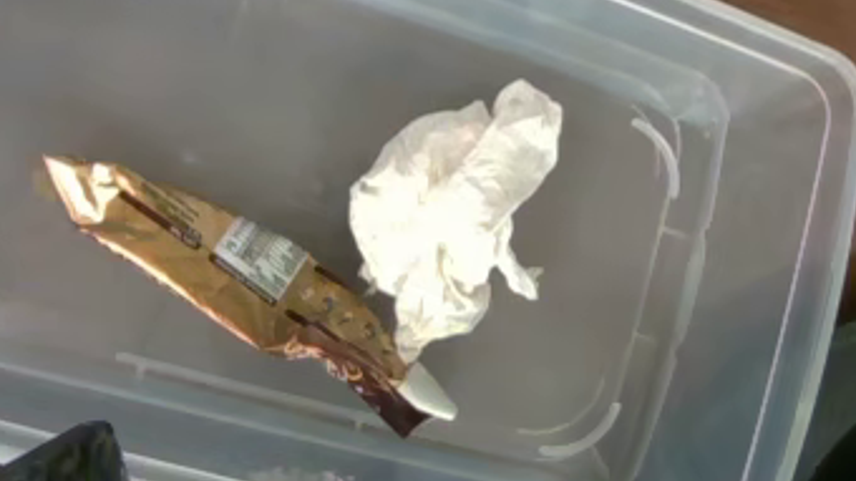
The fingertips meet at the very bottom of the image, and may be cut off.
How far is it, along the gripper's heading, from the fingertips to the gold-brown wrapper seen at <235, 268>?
approx. 18 centimeters

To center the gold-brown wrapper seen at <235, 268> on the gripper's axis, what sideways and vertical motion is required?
11 centimeters to the left and 9 centimeters down

